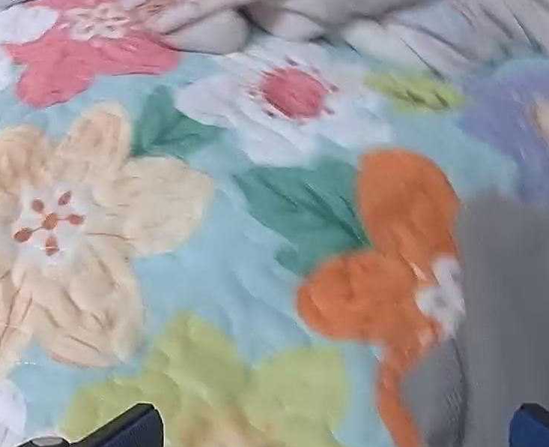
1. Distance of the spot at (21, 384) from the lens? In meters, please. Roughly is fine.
approximately 0.23 m
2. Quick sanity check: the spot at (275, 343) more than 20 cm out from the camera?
yes
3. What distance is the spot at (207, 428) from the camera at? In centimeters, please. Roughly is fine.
approximately 22 cm
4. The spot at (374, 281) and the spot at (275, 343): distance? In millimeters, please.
approximately 60 mm
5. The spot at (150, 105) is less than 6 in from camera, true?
no
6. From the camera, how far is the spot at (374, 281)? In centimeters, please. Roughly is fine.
approximately 27 cm
